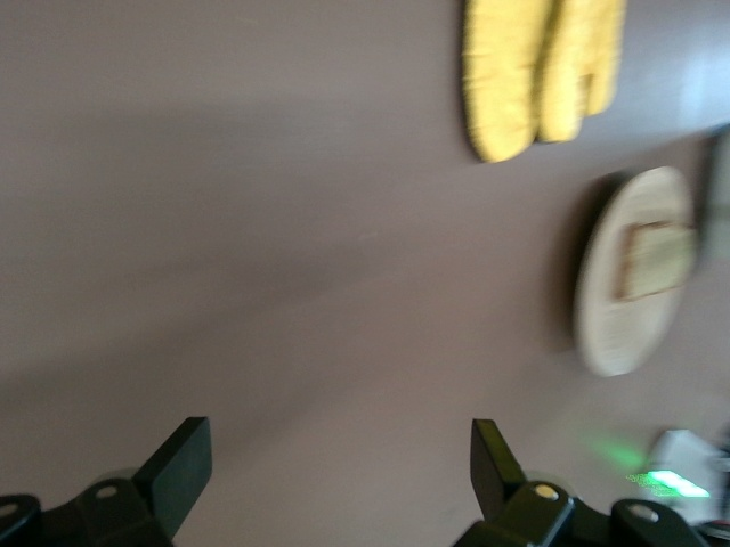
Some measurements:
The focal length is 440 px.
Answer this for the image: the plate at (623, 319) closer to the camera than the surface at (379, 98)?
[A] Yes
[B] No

B

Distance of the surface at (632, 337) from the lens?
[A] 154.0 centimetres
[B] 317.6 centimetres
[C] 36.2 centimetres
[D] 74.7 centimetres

D

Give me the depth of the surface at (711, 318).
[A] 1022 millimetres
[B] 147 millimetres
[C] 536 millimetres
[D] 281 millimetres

A

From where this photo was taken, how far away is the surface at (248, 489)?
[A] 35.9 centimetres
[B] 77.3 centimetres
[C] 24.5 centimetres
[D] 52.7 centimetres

A

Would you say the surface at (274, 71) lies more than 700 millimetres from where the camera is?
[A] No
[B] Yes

A

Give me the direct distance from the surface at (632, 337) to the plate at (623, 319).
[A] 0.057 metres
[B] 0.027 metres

A

